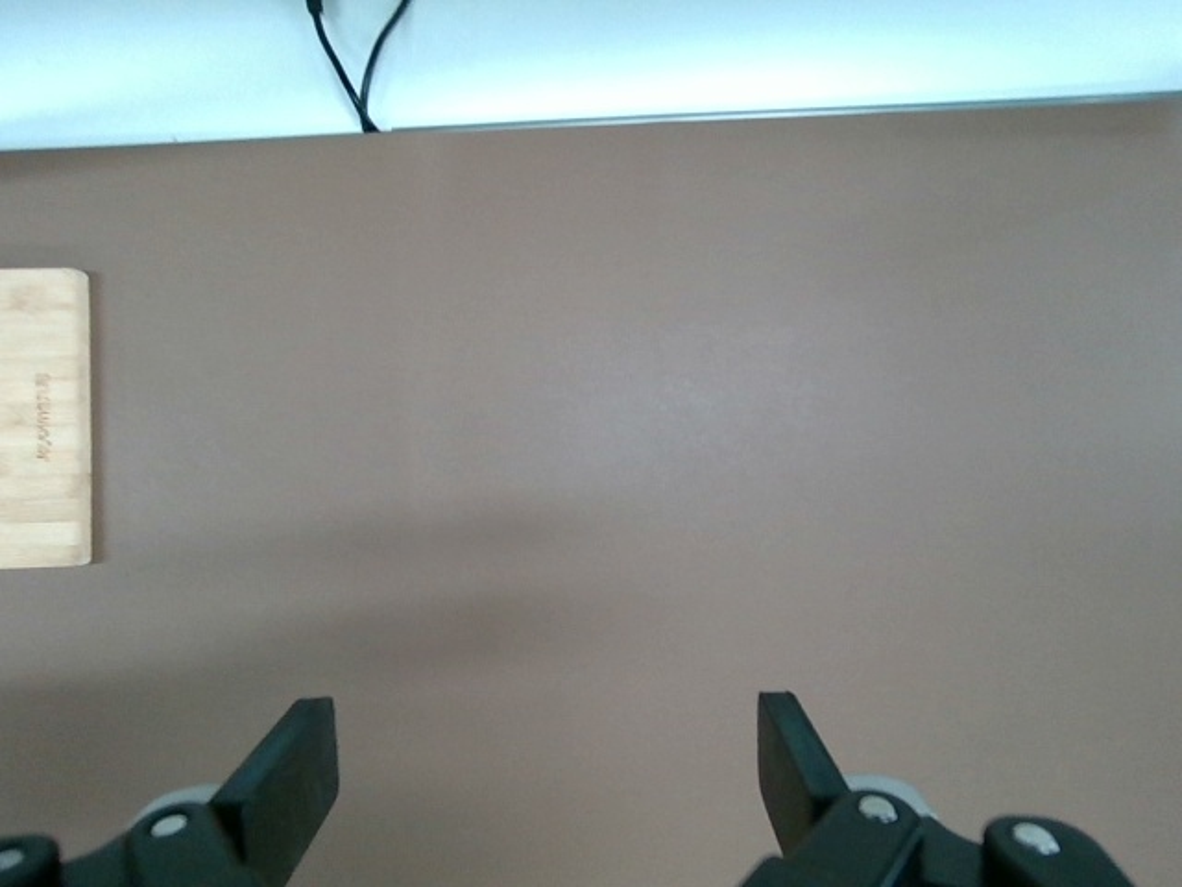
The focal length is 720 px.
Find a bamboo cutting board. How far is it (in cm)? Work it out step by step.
Location: (43, 303)
Edges: (46, 270), (46, 566)
Span in the image = 566 − 270 = 296 px
Actual span ≈ 23.7 cm
Depth = focal length × actual span ÷ span in the image = 720 × 23.7 ÷ 296 = 57.6 cm
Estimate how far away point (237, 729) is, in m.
0.580
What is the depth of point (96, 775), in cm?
57.6
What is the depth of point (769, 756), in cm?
13.9
